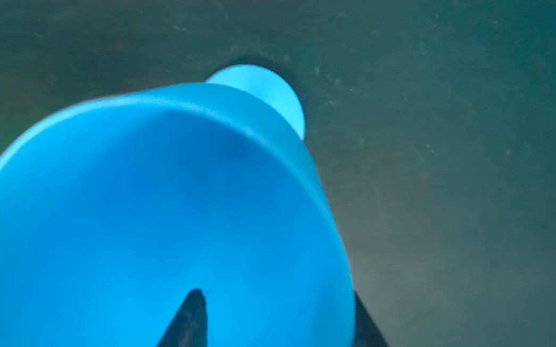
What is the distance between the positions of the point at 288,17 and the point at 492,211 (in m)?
0.186

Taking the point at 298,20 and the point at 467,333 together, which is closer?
the point at 298,20

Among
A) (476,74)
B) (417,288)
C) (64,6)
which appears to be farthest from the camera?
(417,288)

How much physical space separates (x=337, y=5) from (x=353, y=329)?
7.38 inches

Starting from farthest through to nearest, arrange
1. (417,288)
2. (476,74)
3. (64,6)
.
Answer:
(417,288) > (476,74) > (64,6)

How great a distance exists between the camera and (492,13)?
0.729 ft

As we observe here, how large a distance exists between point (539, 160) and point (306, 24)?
179 millimetres

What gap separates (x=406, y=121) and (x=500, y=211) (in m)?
0.089

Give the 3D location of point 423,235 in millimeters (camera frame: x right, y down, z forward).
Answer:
(100, 37, 265)

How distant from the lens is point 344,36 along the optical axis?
22.3 cm

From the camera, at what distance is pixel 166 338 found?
3.21 inches

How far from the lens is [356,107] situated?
9.32 inches

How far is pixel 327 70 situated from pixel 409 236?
0.401ft

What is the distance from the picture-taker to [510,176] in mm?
255

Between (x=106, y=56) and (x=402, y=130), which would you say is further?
(x=402, y=130)

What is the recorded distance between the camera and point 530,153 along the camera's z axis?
9.88 inches

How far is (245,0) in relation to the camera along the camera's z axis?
0.213 metres

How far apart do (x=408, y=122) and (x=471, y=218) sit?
0.254 ft

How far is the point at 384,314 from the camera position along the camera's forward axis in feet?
0.922

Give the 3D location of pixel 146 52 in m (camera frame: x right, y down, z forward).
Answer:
(-0.086, -0.074, 0.220)

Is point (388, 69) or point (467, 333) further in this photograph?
point (467, 333)

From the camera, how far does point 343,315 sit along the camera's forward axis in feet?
0.301

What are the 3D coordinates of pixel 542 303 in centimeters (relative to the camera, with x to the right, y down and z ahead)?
(18.6, 8.2, 28.4)
